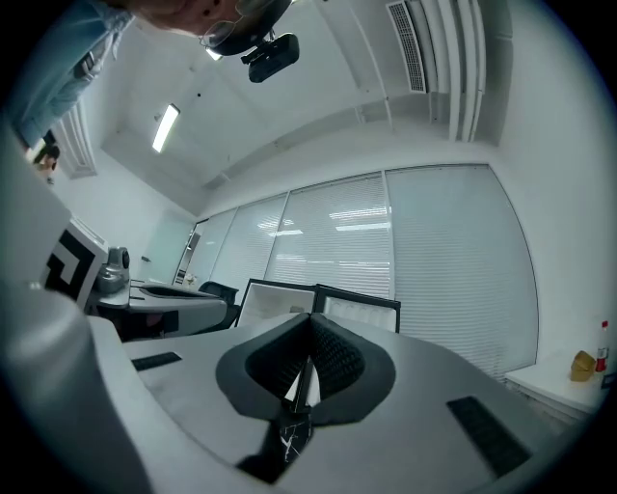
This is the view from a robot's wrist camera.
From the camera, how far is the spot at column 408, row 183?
3.5 ft
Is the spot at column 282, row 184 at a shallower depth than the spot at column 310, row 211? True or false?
False
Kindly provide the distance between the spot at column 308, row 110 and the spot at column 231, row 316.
8.7 ft
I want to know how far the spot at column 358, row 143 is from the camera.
5.1 ft
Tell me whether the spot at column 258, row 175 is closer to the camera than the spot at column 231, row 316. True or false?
False
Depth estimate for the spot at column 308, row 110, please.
5.4 ft
